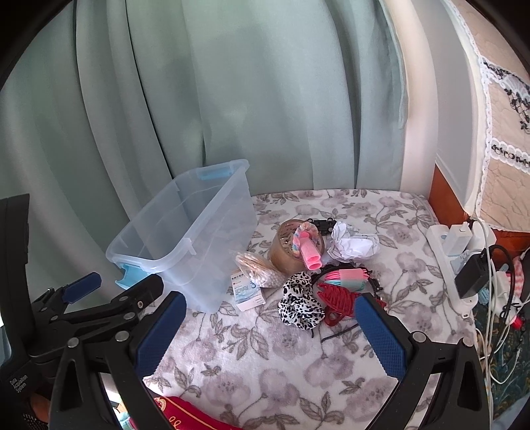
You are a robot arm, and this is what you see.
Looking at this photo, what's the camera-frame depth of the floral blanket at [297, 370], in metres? I'd estimate 0.224 metres.
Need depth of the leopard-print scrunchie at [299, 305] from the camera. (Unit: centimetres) 25.6 centimetres.
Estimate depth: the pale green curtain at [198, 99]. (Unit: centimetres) It's roughly 35.7 centimetres from the lens.
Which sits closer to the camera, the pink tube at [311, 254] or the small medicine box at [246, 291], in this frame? Closer: the pink tube
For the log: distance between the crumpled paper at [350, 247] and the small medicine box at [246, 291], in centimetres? My estimate is 17.6 centimetres.
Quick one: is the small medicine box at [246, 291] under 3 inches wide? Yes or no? yes
